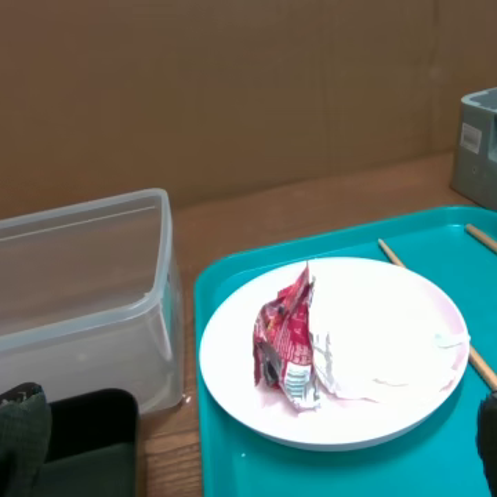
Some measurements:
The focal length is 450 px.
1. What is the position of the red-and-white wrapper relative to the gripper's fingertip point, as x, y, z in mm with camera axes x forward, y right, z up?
(187, 11, -21)
